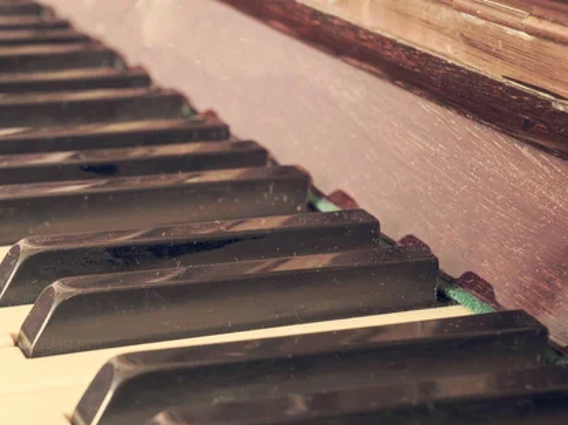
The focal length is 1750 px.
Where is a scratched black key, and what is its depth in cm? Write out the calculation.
Pixel: (312, 369)
Opposite edges: (81, 398), (546, 336)
Size in the image = √((546 − 81)² + (398 − 336)²) = 469 px
Actual size ≈ 8.3 cm
Distance from the camera = focal length × actual size ÷ size in the image = 1750 × 8.3 ÷ 469 = 31.0 cm
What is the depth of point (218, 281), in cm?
33.8
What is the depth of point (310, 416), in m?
0.288
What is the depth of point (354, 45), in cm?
38.8
